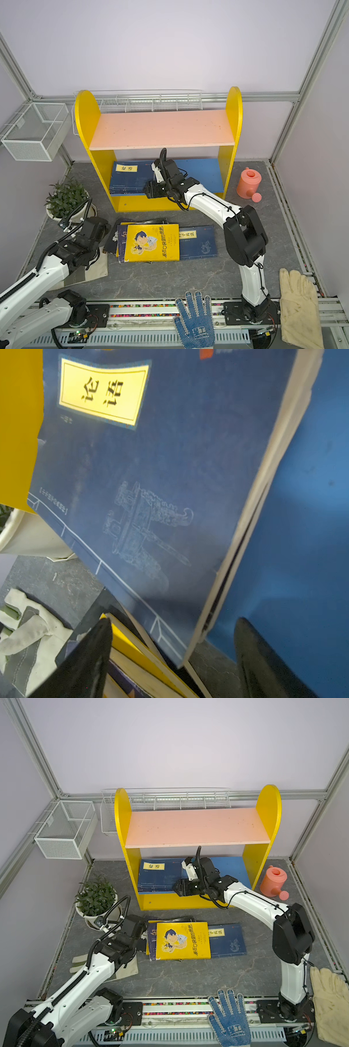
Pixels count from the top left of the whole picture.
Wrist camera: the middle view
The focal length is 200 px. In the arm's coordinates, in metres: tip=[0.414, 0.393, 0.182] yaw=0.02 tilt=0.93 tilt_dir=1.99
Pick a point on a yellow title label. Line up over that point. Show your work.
Yellow title label: pixel (104, 392)
Spot straight below the gripper: (169, 629)
Offset right in the picture ~ -0.031 m
Offset up in the picture ~ 0.132 m
Picture right, in the arm's axes = (cos(yaw), sin(yaw)) = (cos(0.02), sin(0.02)) = (1.000, 0.020)
Picture up, in the arm's axes = (-sin(yaw), cos(yaw)) = (-0.020, 1.000)
Move = offset right * picture right + offset up * picture up = -0.031 * (1.000, 0.020) + 0.132 * (-0.020, 1.000) = (-0.034, 0.131) m
New position = tip + move = (0.414, 0.393) + (-0.034, 0.131) = (0.380, 0.524) m
Length of the move = sqrt((-0.034)**2 + 0.131**2) = 0.135 m
Lined up before moving (within 0.02 m)? 0.135 >= 0.02, so no
